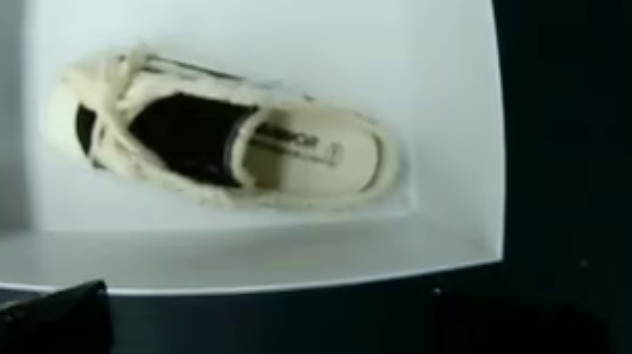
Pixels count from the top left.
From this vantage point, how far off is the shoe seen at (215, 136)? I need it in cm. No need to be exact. It's 28 cm away.
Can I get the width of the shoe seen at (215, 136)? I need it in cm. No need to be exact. Something like 8 cm.
